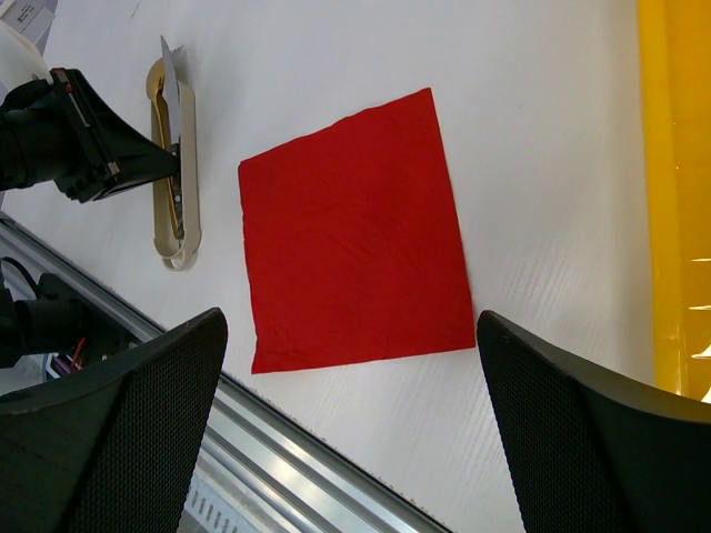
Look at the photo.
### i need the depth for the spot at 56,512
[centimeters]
7.0 centimeters

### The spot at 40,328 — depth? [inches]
18.5 inches

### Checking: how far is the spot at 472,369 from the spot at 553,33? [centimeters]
23.7 centimeters

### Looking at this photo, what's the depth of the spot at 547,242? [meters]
0.286 meters

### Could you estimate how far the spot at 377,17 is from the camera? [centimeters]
36.4 centimeters

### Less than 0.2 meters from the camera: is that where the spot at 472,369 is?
no

